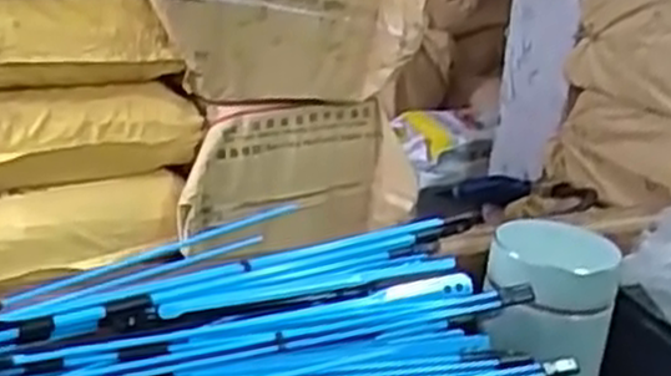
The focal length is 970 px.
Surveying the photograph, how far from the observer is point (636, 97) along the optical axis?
2.112m

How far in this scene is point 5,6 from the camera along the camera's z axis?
1273 millimetres

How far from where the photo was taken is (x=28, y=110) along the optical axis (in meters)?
1.341

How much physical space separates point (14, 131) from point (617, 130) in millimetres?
1344

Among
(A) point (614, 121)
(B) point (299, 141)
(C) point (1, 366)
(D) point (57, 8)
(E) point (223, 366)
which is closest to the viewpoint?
(C) point (1, 366)

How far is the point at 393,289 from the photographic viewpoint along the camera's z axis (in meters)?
0.447

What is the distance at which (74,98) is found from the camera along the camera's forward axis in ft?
4.559

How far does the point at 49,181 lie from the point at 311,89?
0.419 metres

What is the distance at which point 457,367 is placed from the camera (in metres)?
0.443

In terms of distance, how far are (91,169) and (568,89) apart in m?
1.316

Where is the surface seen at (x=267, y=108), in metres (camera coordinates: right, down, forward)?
(-0.104, -0.121, 1.470)

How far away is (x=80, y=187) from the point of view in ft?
4.670

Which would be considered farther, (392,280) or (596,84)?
(596,84)

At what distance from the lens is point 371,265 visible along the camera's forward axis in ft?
1.487

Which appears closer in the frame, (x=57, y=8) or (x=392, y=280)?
(x=392, y=280)

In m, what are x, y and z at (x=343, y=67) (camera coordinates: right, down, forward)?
(0.012, -0.187, 1.503)

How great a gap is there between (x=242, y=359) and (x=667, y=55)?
179.1 centimetres

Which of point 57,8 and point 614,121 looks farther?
point 614,121

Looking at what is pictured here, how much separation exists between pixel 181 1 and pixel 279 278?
3.142 feet

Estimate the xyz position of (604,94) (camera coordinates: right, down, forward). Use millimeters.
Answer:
(583, -207, 2170)

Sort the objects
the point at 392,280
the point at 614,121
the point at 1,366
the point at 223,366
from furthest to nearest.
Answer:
1. the point at 614,121
2. the point at 392,280
3. the point at 223,366
4. the point at 1,366

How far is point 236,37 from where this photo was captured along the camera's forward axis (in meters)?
1.382

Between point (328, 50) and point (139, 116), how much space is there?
30.8 centimetres
